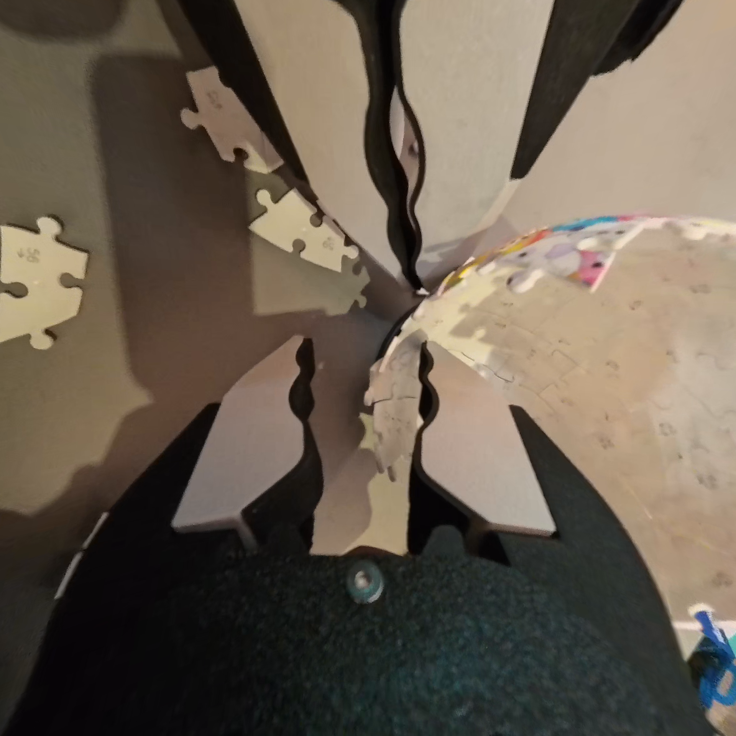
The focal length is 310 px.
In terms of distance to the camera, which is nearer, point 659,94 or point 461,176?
point 461,176

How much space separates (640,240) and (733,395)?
8.1 cm

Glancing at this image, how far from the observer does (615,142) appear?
0.569 feet

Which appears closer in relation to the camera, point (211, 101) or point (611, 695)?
point (611, 695)

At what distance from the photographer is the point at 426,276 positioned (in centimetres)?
10.9

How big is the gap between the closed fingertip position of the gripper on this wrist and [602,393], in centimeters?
11.2

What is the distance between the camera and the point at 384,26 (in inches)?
2.59

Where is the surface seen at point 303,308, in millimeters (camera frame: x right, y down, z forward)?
(-29, -27, 141)

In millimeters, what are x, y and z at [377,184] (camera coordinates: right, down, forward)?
(3, -51, 86)

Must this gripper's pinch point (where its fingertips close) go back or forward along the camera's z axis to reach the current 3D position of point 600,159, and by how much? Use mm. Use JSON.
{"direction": "forward", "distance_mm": 30}

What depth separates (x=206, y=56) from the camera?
0.11m

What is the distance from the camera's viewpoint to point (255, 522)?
62 millimetres

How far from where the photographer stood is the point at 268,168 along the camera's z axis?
0.12m

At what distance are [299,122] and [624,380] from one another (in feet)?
0.52

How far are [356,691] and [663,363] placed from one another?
15.5 centimetres

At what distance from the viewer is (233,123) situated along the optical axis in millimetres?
117

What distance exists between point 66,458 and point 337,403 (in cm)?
11.2

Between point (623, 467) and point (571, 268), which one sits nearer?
point (571, 268)

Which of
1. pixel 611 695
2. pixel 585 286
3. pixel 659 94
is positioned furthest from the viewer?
pixel 659 94

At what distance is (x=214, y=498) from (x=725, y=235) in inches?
4.80

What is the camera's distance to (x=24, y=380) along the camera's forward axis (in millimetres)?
115

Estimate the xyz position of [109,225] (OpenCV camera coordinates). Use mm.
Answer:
(-95, -52, 114)

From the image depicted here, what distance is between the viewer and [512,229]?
0.541 ft

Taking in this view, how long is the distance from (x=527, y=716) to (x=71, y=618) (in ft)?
0.22

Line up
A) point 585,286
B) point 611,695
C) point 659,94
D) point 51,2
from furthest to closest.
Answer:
1. point 659,94
2. point 51,2
3. point 585,286
4. point 611,695

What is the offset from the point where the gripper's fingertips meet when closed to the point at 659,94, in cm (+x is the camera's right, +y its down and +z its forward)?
(16.6, -14.5, 3.2)

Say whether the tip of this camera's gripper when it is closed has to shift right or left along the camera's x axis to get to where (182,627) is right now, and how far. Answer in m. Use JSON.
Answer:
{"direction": "left", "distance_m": 0.026}
